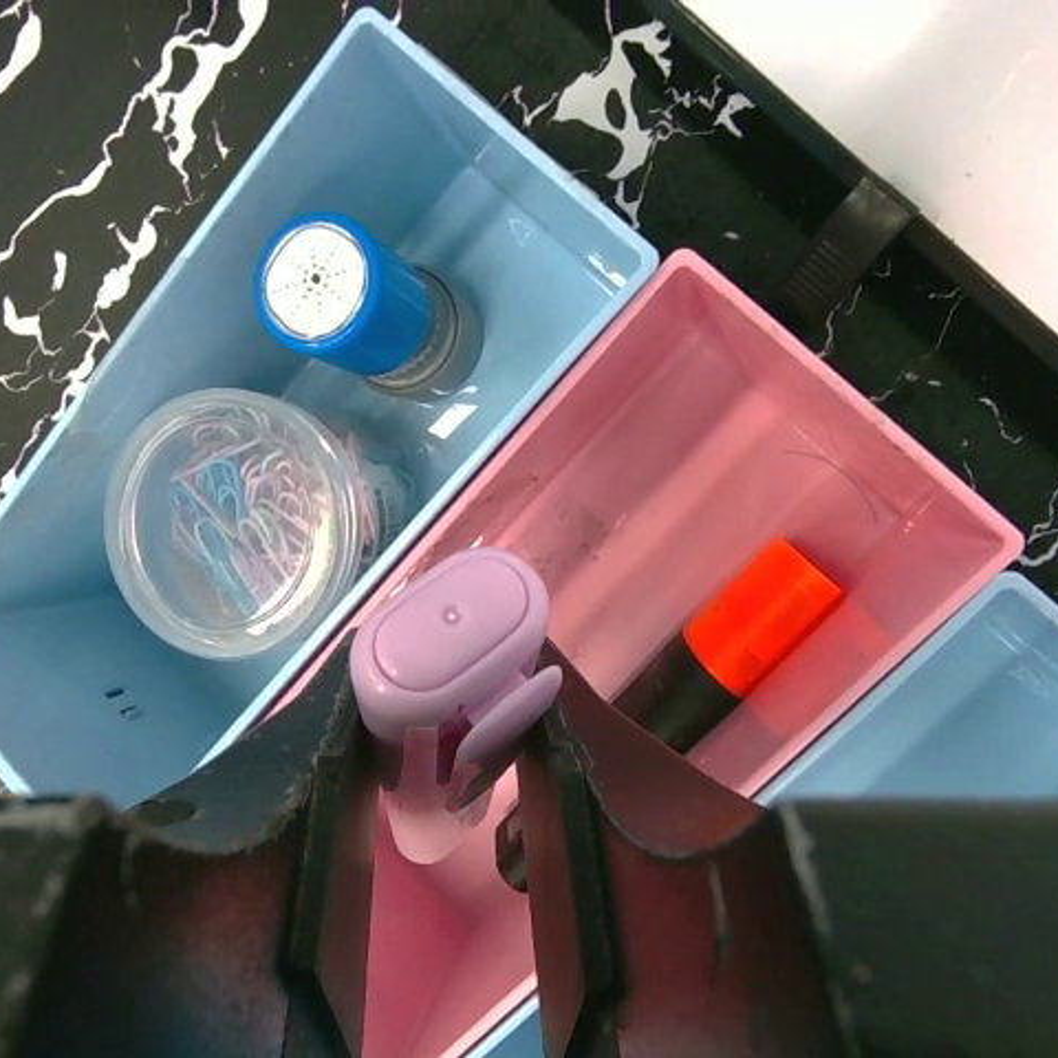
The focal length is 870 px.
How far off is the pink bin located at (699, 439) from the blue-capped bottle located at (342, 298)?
96 millimetres

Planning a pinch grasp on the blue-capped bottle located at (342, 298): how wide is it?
25 millimetres

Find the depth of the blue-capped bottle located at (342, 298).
165 millimetres

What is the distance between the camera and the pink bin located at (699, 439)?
211 millimetres

